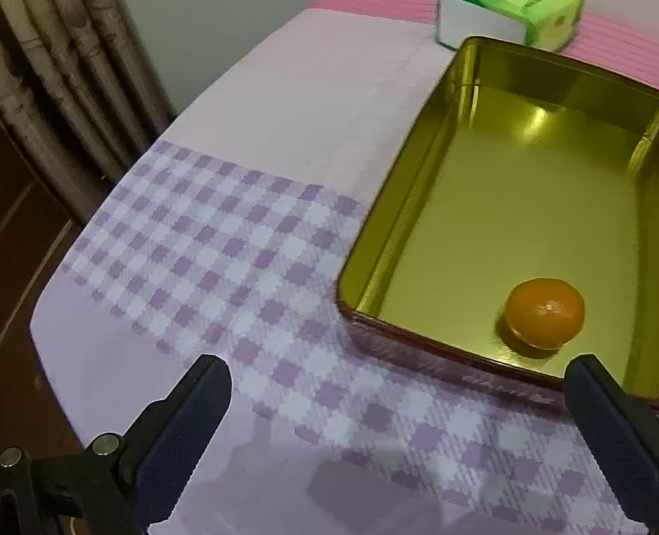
Prompt: In this picture, how far from the camera is the spot at pixel column 643, row 247?
A. 8in B. 5in
Response: A. 8in

Prompt: Quick one: depth of the spot at pixel column 62, row 238?
A. 22in B. 41in
Response: B. 41in

Prompt: What's the distance to the spot at pixel column 434, row 276 from the camera position?
A. 8in B. 5in C. 2in D. 4in
Response: A. 8in

Prompt: Would you say the spot at pixel column 273, row 341 or the spot at pixel column 159, row 285 is farther from the camera?
A. the spot at pixel column 159, row 285 B. the spot at pixel column 273, row 341
Response: A. the spot at pixel column 159, row 285

Prompt: Find the depth of the spot at pixel column 615, row 341.
A. 5in B. 7in
Response: B. 7in

